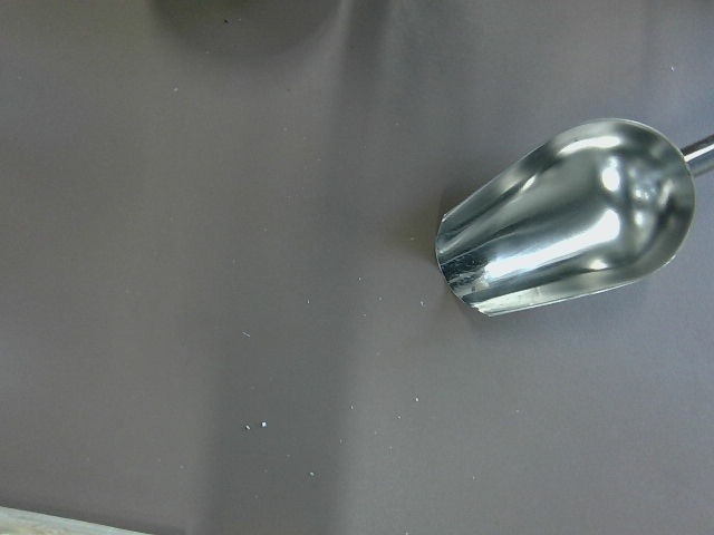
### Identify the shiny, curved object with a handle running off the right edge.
It is a metal scoop.

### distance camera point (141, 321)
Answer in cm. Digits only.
35.0

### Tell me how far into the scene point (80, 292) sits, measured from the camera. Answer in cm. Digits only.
35.3

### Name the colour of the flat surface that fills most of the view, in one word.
Grey

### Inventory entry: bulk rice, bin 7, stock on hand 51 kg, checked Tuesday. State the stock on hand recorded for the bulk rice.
The stock on hand for the bulk rice is 51 kg.

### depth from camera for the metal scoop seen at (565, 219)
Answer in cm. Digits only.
31.2

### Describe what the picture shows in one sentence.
A shiny metal scoop lies on a plain, dull surface scattered with a few tiny pale specks, with other objects only partly visible at the edges.

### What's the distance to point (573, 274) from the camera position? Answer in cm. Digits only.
31.3

